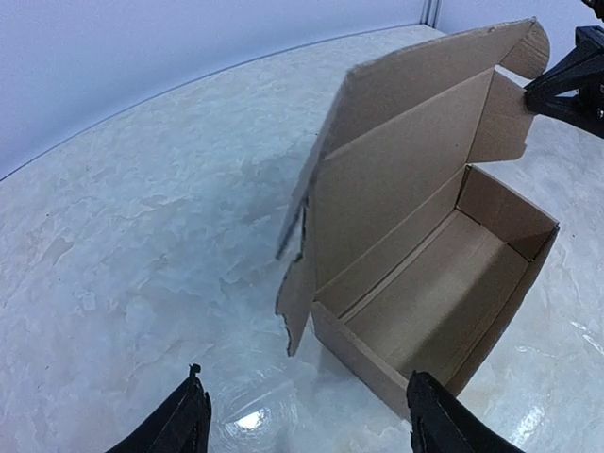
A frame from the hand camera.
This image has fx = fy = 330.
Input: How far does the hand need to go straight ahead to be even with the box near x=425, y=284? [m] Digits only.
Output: 0.135
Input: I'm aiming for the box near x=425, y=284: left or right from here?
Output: right
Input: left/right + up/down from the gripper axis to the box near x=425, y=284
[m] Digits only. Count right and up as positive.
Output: (0.093, -0.059)
